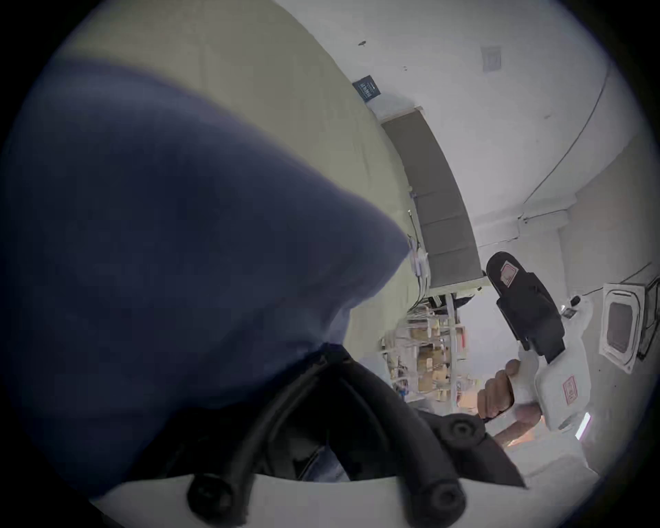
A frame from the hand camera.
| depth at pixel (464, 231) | 0.83 metres |
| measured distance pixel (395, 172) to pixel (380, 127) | 0.44 metres |
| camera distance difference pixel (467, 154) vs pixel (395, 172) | 0.75 metres |
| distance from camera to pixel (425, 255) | 0.81 metres |
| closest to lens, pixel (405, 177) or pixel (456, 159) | pixel (405, 177) |
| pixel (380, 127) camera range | 0.91 metres |
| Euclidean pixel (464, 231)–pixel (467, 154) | 1.40 metres |
